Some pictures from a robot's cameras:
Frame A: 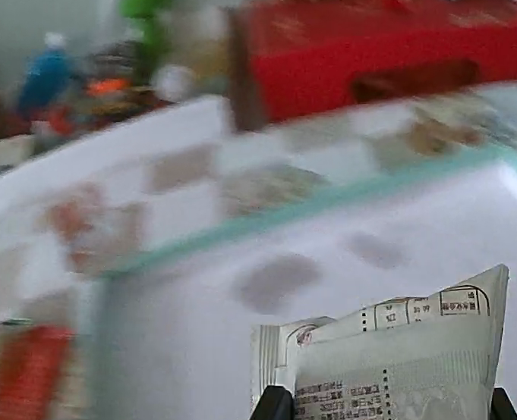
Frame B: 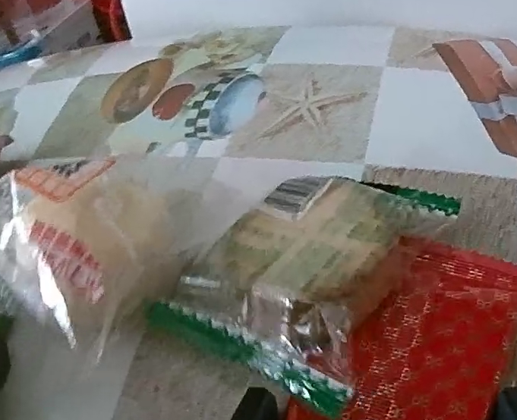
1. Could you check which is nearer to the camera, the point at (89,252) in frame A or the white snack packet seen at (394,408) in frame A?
white snack packet seen at (394,408) in frame A
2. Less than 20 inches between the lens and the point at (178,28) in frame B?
yep
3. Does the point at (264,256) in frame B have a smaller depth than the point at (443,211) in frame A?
yep
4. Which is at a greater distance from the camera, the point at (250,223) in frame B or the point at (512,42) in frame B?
point at (512,42) in frame B
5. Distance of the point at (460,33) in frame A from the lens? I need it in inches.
17.5
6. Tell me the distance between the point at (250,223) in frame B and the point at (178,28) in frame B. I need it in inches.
9.3
